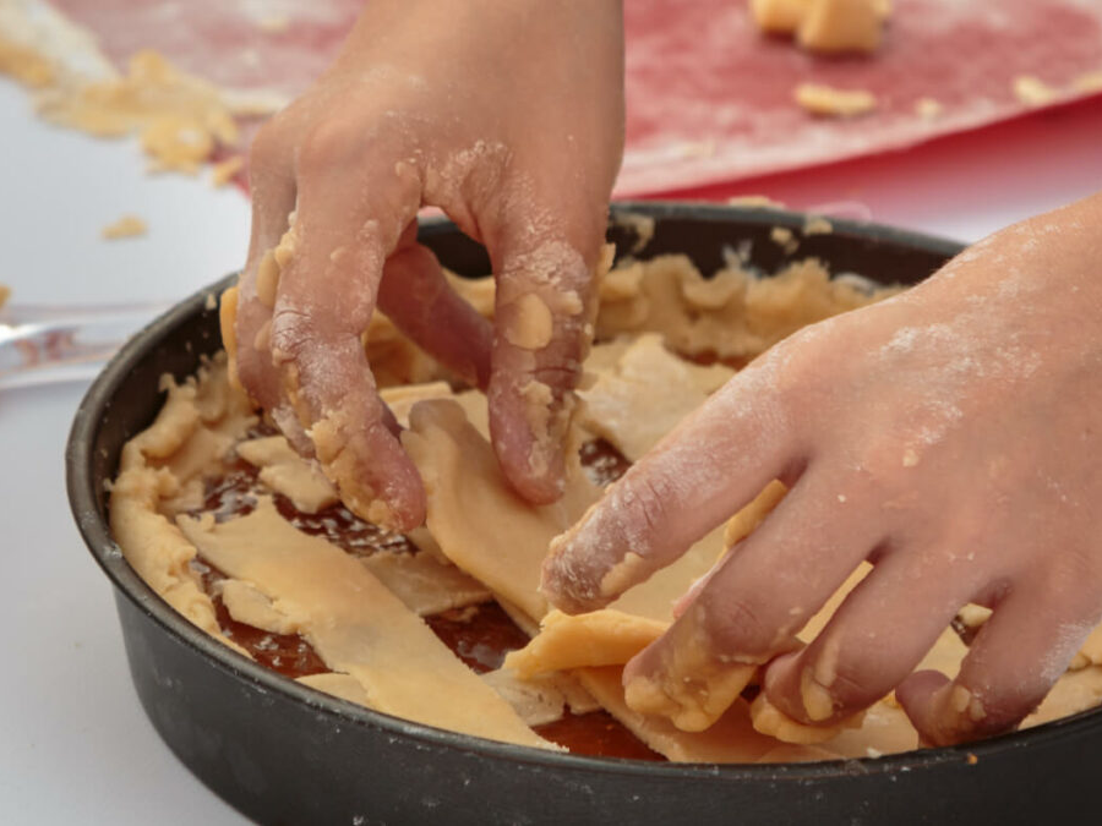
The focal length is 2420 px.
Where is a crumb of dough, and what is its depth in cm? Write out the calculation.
Location: (834, 100)
Edges: (795, 96), (876, 104)
Size in pixels = sqrt((876 - 795)**2 + (104 - 96)**2) = 81 px
True size ~ 2.2 cm
Distance from the camera = focal length * true size / size in pixels = 2420 * 2.2 / 81 = 65.7 cm
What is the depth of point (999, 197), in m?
0.619
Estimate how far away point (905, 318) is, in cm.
34.2
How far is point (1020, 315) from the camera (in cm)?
34.0
